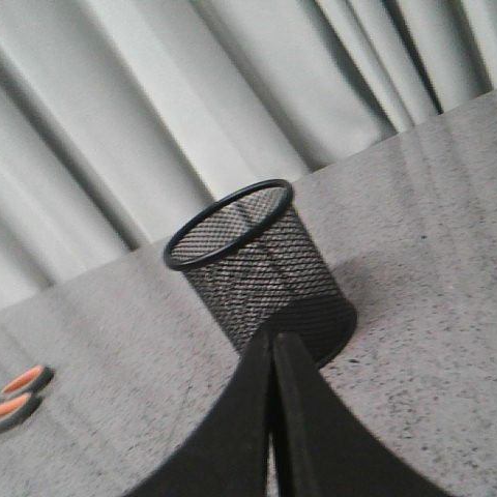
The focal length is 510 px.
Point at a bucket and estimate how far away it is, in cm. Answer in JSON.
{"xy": [258, 273], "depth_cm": 27.2}
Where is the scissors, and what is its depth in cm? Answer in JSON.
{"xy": [3, 399], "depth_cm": 46.7}
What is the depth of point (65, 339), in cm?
54.7
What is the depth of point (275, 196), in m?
0.32
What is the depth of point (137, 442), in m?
0.32
